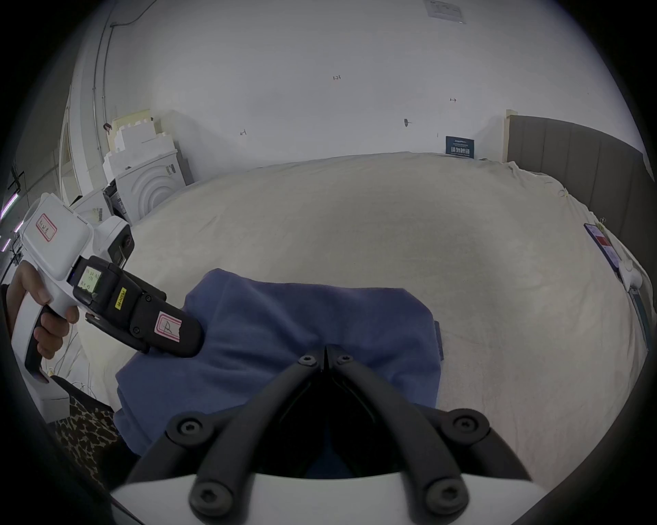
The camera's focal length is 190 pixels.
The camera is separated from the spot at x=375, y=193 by 36.2 centimeters.
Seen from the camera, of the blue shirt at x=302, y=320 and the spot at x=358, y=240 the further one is the spot at x=358, y=240.
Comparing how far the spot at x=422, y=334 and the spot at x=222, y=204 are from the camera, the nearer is the spot at x=422, y=334.
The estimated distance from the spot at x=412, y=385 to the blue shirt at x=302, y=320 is 9.0 centimeters.
